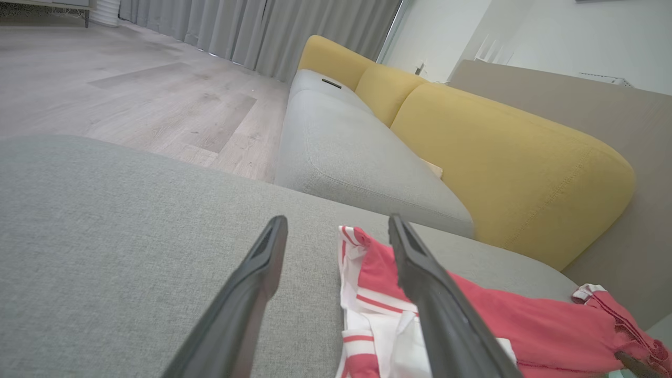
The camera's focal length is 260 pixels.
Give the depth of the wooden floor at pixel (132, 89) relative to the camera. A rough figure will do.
135cm
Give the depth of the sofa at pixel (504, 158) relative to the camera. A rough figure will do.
79cm
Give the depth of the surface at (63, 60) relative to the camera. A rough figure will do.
130cm
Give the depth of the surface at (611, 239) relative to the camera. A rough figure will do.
71cm
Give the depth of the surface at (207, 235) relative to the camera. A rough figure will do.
24cm
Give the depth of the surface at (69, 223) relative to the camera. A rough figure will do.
20cm
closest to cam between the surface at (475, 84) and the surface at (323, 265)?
the surface at (323, 265)
